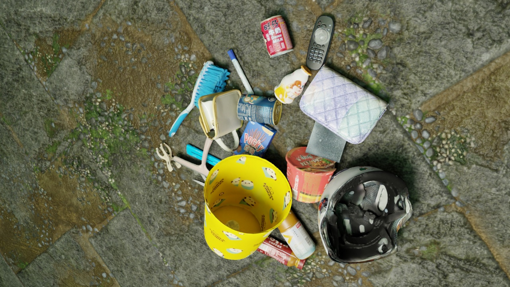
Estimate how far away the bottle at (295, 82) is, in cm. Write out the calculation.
Endpoints: (277, 99), (308, 69)
True span: about 11.5 cm
Span in pixels = sqrt((308 - 277)^2 + (99 - 69)^2) = 43 px
Focal length: about 370 px
Depth = focal length * true span / span in pixels = 370 * 11.5 / 43 = 99.0 cm
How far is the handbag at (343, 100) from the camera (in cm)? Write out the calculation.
Endpoints: (309, 84), (374, 126)
True span: about 19.6 cm
Span in pixels = sqrt((374 - 309)^2 + (126 - 84)^2) = 77 px
Depth = focal length * true span / span in pixels = 370 * 19.6 / 77 = 94.2 cm
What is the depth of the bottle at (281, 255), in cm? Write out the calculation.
Endpoints: (262, 242), (304, 264)
True span: about 14.8 cm
Span in pixels = sqrt((304 - 262)^2 + (264 - 242)^2) = 47 px
Depth = focal length * true span / span in pixels = 370 * 14.8 / 47 = 116.5 cm
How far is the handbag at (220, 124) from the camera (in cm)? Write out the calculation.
Endpoints: (229, 90), (229, 151)
True span: about 17.4 cm
Span in pixels = 151 - 90 = 61 px
Depth = focal length * true span / span in pixels = 370 * 17.4 / 61 = 105.5 cm
